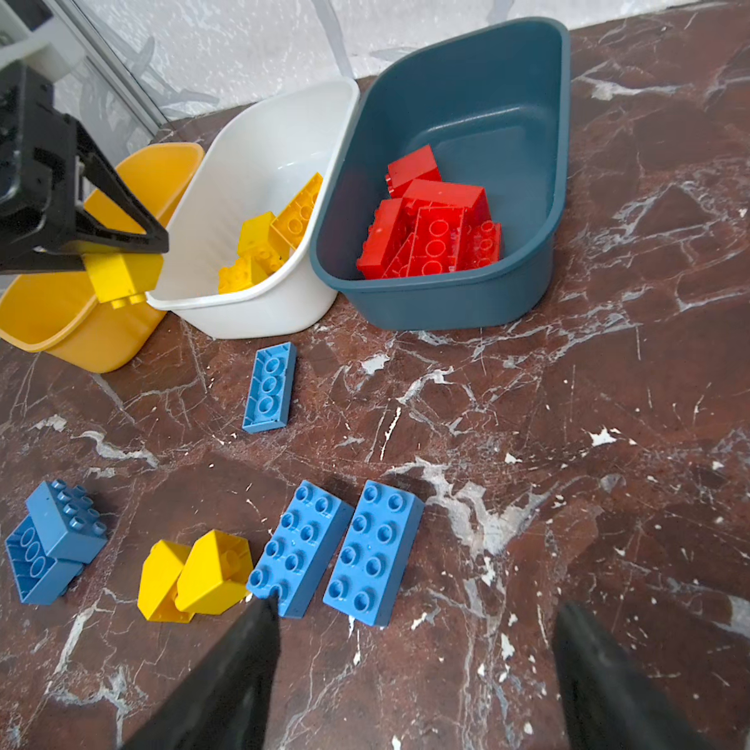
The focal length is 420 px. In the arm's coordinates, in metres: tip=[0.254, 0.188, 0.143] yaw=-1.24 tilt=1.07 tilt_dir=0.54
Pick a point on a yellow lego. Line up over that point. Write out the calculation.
Yellow lego: at (210, 587)
Going straight down, the gripper lands at: (505, 643)
Error right in the image ≈ -0.155 m
Error up in the image ≈ 0.027 m
Image right, in the arm's axes = (cos(yaw), sin(yaw)) = (cos(-1.24), sin(-1.24)) = (0.325, -0.946)
Image up, in the arm's axes = (-sin(yaw), cos(yaw)) = (0.946, 0.325)
Move = error right * image right + error up * image up = -0.155 * (0.325, -0.946) + 0.027 * (0.946, 0.325) = (-0.025, 0.155) m
Target = tip + move = (0.254, 0.188) + (-0.025, 0.155) = (0.229, 0.343) m
Distance to move = sqrt((-0.025)^2 + 0.155^2) = 0.157 m
Lined up before the move (within 0.02 m)? 0.157 >= 0.02, so no
